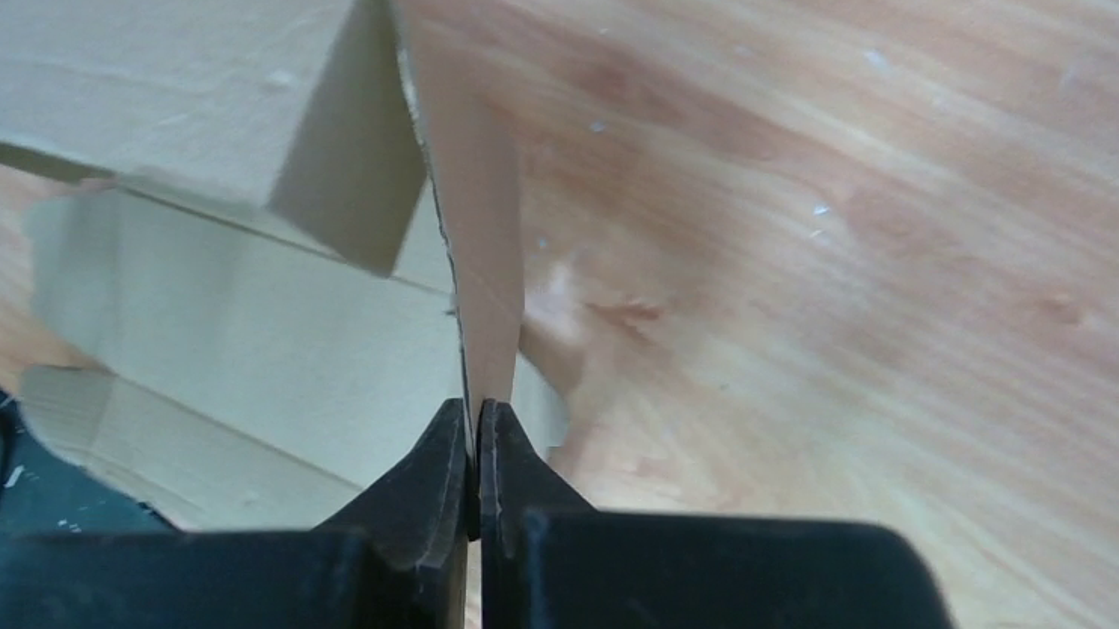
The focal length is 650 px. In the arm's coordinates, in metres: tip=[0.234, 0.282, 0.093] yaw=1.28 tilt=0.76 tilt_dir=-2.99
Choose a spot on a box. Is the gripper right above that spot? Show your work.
Box: pixel (217, 314)
Going straight down, the gripper lands at: (547, 345)
Gap right in the image: about -0.144 m
Gap up in the image: about 0.004 m
Image right, in the arm's axes = (cos(yaw), sin(yaw)) = (cos(1.28), sin(1.28)) = (0.287, 0.958)
Image up, in the arm's axes = (-sin(yaw), cos(yaw)) = (-0.958, 0.287)
Move = gap right * image right + gap up * image up = -0.144 * (0.287, 0.958) + 0.004 * (-0.958, 0.287) = (-0.045, -0.137) m
New position = tip + move = (0.234, 0.282) + (-0.045, -0.137) = (0.189, 0.145) m
Distance to move = sqrt((-0.045)^2 + (-0.137)^2) = 0.144 m
Lined up (within 0.02 m)? 0.144 >= 0.02, so no
